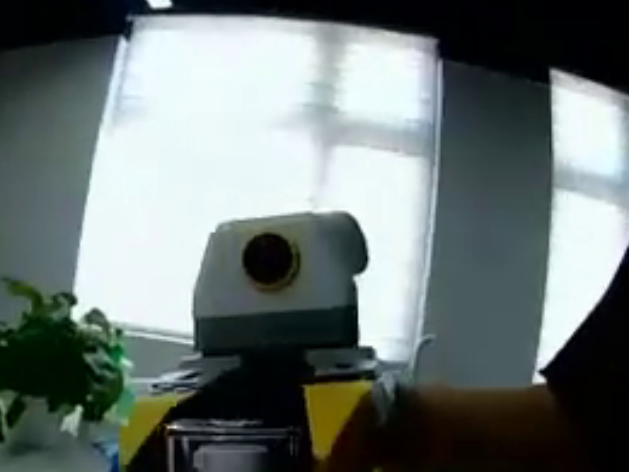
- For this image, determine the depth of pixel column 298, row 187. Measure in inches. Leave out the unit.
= 102.6
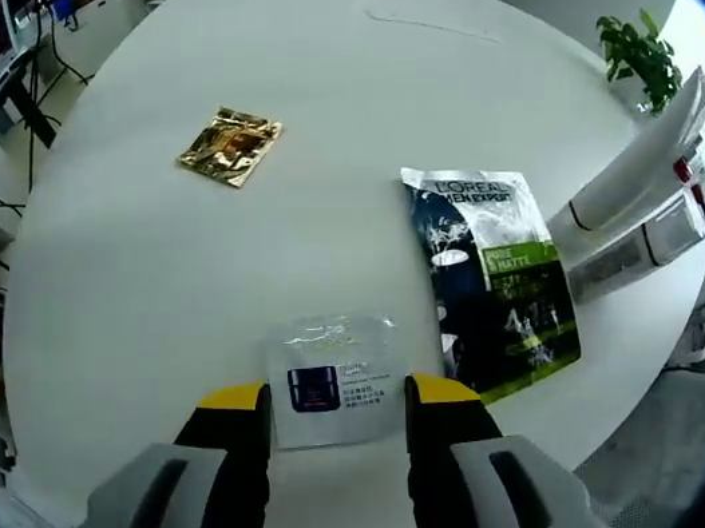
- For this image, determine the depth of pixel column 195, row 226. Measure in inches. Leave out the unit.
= 6.4
